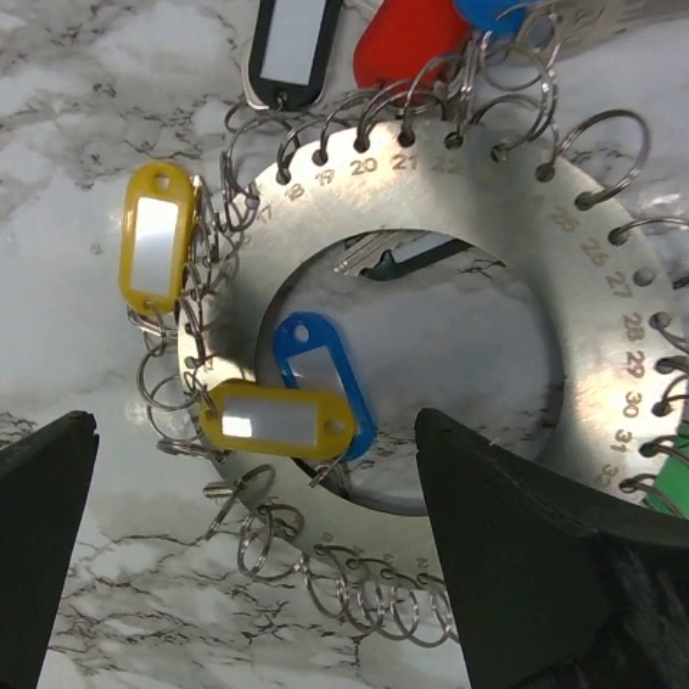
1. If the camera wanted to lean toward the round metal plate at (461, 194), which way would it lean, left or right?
Right
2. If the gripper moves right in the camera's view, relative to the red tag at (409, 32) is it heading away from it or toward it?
Toward it
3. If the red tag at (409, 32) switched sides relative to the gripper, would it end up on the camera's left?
Yes
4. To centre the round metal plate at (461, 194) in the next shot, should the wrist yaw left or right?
Right
